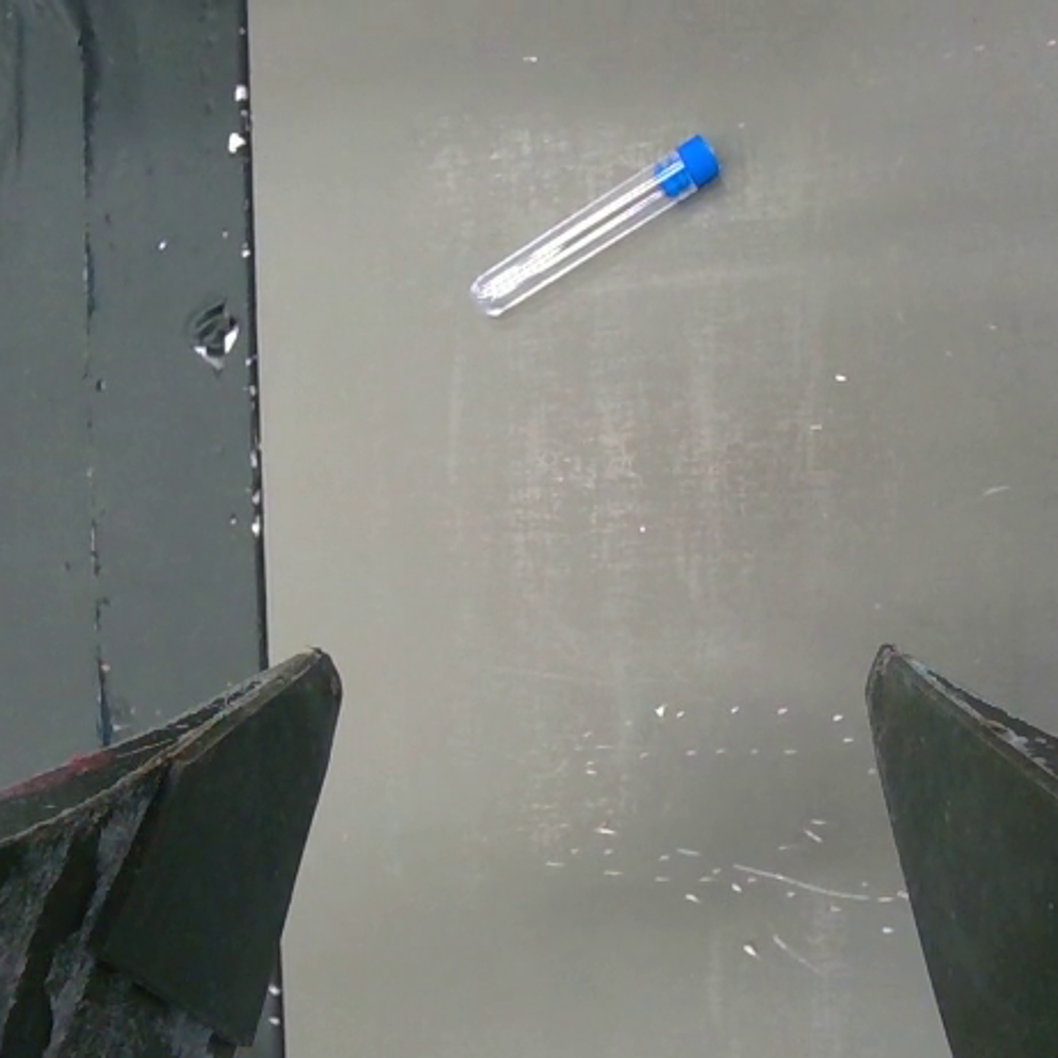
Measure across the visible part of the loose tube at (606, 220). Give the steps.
Real span ≈ 8.5 cm
Edge pixels: (480, 304), (714, 150)
Span in pixels = √((714 − 480)² + (304 − 150)²) = 280 px
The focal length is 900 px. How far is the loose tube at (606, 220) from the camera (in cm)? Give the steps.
Depth = focal length × real span ÷ span in pixels = 900 × 8.5 ÷ 280 = 27.3 cm
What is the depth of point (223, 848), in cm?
10.7
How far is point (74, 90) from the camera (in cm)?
31.6
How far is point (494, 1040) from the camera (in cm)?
28.3
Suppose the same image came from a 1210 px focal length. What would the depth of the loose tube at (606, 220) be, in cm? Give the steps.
Depth = focal length × real span ÷ span in pixels = 1210 × 8.5 ÷ 280 = 36.7 cm
